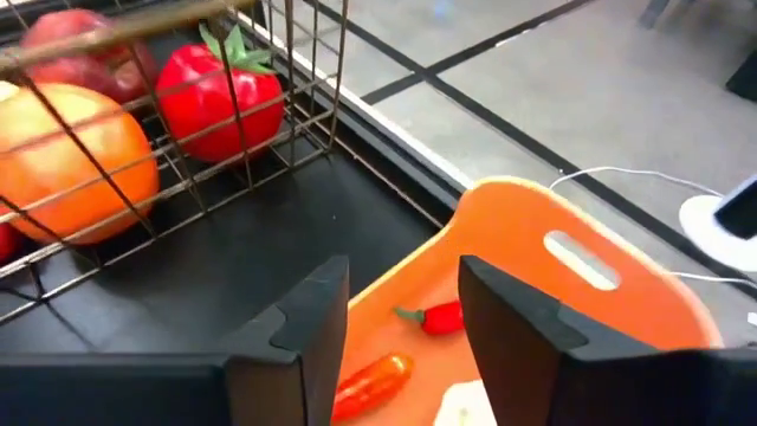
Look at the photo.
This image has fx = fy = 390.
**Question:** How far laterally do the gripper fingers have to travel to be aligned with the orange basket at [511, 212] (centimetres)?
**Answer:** right 5.0 cm

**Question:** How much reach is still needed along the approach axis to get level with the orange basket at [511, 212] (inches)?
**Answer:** 2.5 in

